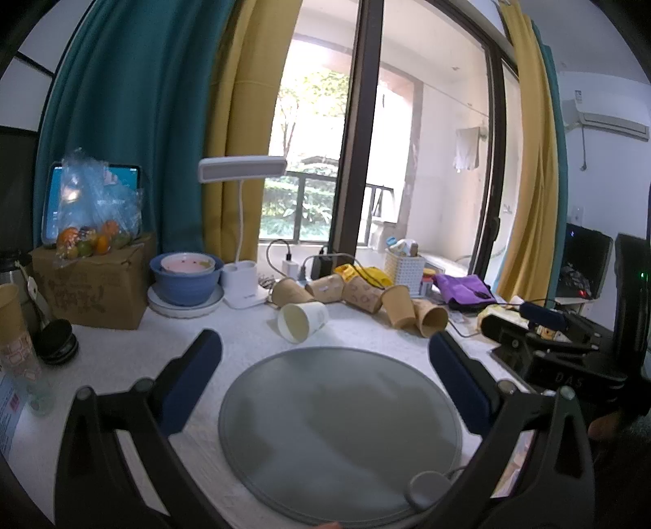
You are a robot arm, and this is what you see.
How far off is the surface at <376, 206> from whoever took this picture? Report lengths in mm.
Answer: Roughly 2311 millimetres.
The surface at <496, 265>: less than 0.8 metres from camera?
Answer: no
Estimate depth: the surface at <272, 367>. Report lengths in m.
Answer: That's 0.349 metres.
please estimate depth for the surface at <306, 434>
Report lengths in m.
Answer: 0.239 metres.
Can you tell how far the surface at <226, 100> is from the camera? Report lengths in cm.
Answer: Approximately 40.5 centimetres.
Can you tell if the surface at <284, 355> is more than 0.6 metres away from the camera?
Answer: no
